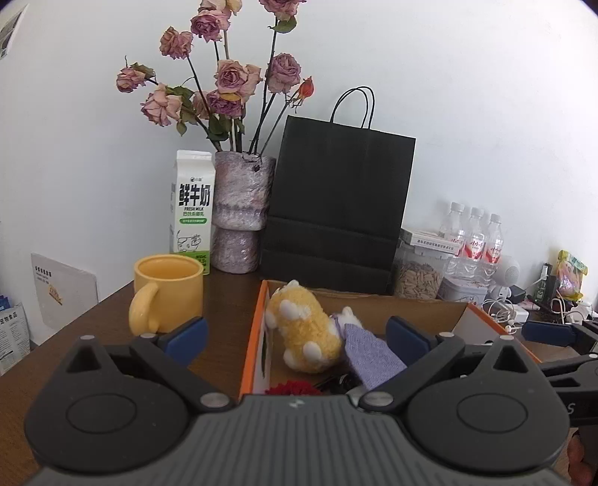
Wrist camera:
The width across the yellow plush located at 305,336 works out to 2.2 in.
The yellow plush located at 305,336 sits 10.9 in from the camera.
